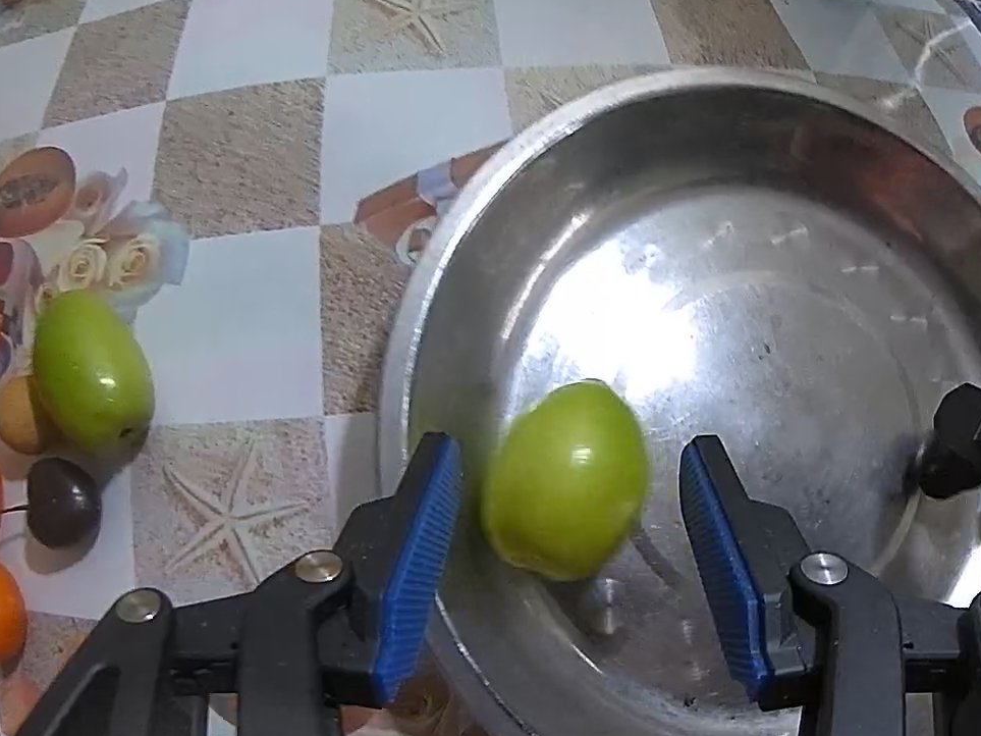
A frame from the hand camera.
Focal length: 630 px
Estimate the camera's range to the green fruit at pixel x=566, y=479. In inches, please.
5.3 inches
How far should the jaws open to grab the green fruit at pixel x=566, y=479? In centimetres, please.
4.8 centimetres
